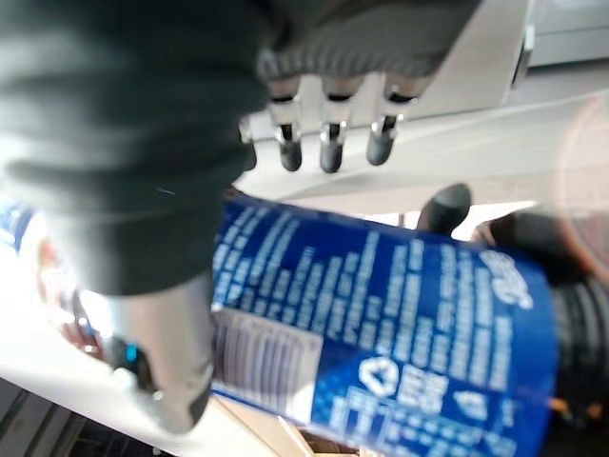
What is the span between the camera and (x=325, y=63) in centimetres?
7.6

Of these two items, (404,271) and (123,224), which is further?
(404,271)

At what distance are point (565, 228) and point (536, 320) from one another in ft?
0.126

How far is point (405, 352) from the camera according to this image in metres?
0.082

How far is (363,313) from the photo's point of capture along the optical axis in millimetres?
87

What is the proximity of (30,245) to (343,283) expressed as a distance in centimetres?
11.5

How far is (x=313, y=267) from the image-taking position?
0.095 meters

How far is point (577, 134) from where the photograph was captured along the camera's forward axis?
26.2 cm

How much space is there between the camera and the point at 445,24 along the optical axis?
0.225ft

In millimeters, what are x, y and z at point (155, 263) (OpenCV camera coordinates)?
(-27, 4, 61)

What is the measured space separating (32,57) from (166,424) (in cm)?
8.8

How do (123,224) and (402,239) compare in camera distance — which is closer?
(123,224)

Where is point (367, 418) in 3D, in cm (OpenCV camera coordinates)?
(2.1, 4.8, 8.3)

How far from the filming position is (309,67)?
0.249 feet

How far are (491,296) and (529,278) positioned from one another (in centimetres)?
1.5

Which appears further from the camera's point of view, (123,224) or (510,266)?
(510,266)

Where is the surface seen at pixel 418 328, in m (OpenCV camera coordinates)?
(0.036, 0.024, 0.084)

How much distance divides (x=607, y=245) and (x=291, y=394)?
0.351 feet

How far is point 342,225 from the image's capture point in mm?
105

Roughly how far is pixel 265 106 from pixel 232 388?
0.082m

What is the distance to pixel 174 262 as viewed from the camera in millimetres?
63
